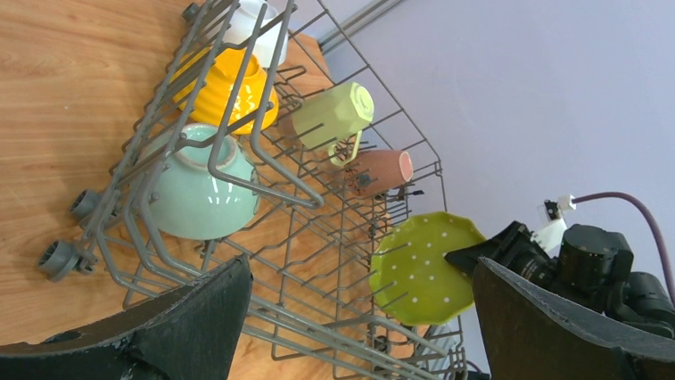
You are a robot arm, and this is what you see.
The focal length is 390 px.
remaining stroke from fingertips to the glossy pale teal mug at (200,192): 14.1cm
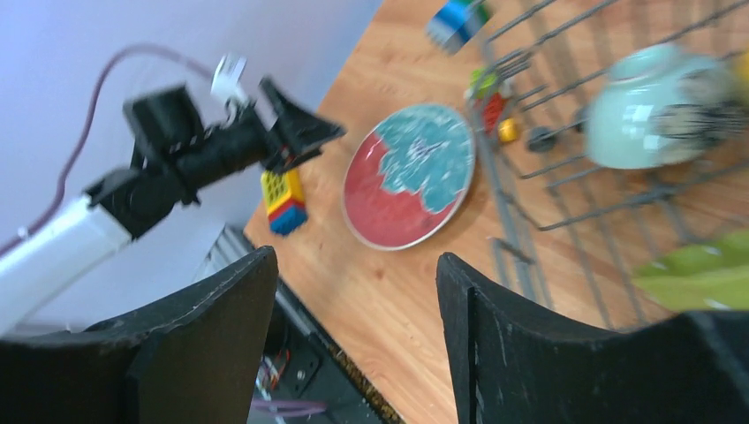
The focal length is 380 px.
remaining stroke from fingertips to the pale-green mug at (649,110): 15.8cm
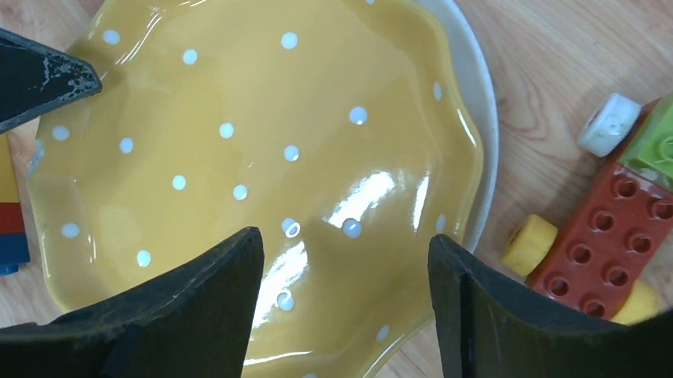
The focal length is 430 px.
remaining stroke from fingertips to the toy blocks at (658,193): 2.6cm
